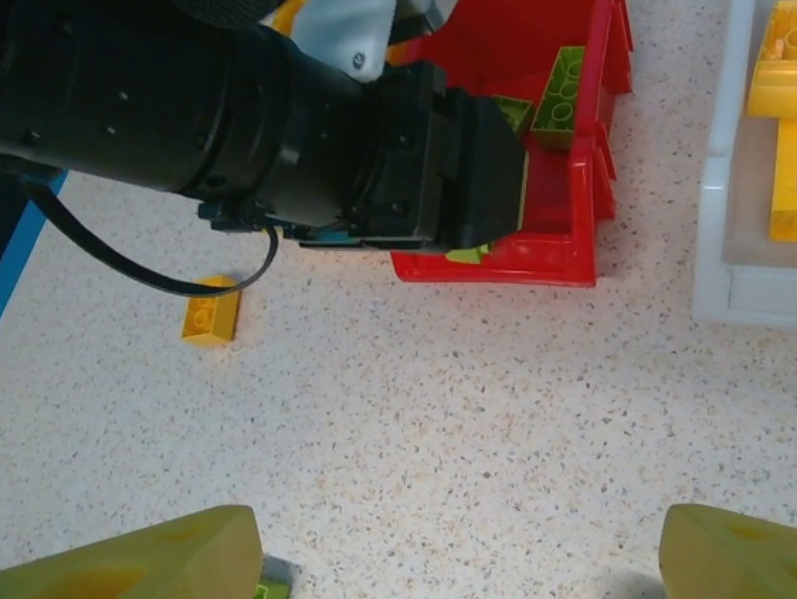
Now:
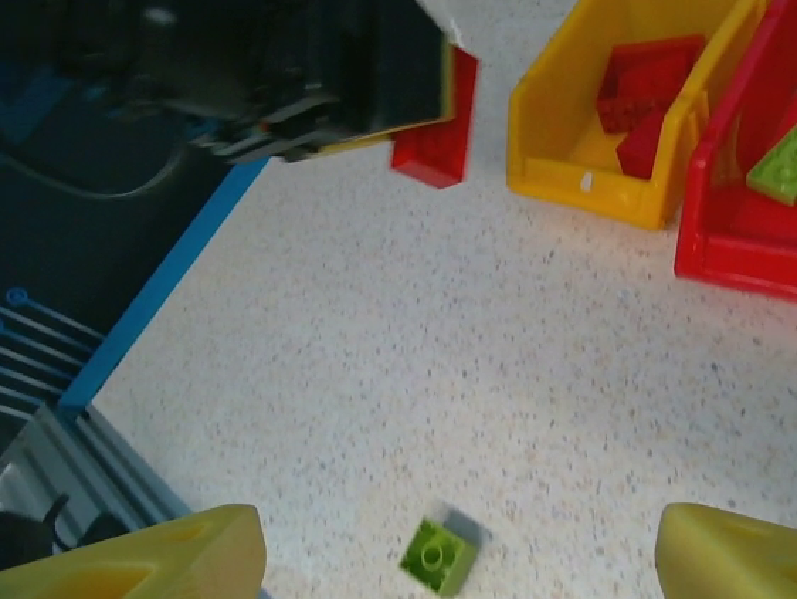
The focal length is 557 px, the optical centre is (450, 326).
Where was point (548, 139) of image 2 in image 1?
hidden
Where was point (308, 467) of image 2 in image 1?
hidden
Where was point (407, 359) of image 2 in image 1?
[200, 420]
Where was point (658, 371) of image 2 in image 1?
[412, 370]
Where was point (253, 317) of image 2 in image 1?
[46, 418]
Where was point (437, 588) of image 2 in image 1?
out of view
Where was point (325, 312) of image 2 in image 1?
[116, 394]
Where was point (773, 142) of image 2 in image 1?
hidden
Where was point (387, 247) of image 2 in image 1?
[164, 312]
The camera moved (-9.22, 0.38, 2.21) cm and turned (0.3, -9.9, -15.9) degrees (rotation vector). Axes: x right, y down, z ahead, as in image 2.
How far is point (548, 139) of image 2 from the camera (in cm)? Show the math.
Same point in image 1: hidden, so can't triangulate
Depth ≈ 40.5 cm
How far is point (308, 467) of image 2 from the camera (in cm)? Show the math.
Same point in image 1: hidden, so can't triangulate
Depth ≈ 40.3 cm
